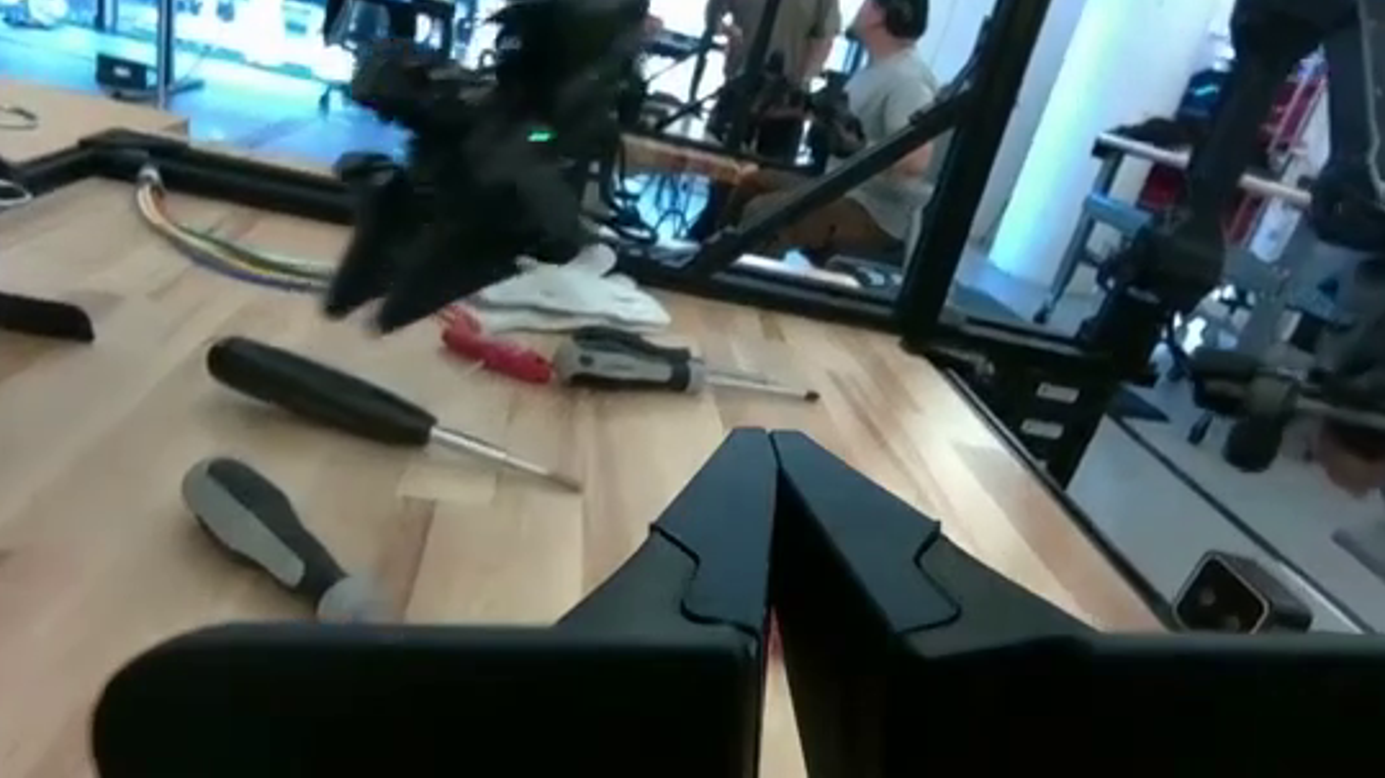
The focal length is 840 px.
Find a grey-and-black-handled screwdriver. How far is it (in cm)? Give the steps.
Position in the image: (273, 376)
Opposite edges: (209, 350), (571, 490)
Size in pixels = sqrt((571 - 209)^2 + (490 - 350)^2) = 388 px
True size: about 19.2 cm
Depth = focal length * true size / size in pixels = 840 * 19.2 / 388 = 41.6 cm
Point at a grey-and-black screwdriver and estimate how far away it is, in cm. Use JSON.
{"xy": [610, 358], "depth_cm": 54.7}
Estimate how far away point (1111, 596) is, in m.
0.45
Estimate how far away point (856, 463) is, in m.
0.53
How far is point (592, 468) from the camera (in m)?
0.45
